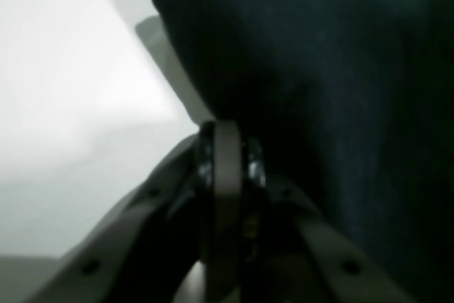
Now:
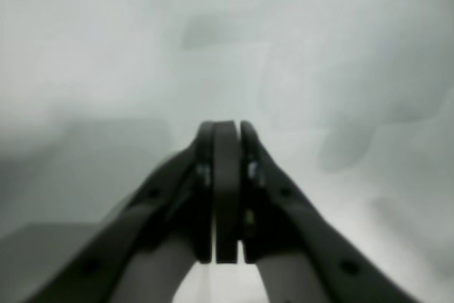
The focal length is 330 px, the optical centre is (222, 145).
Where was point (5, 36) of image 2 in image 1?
out of view
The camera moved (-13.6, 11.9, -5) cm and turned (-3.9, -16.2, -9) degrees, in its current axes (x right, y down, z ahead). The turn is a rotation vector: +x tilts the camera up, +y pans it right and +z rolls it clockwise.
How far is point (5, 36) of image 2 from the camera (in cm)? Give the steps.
Match in image 1: out of view, so can't triangulate
Depth: about 14.6 cm
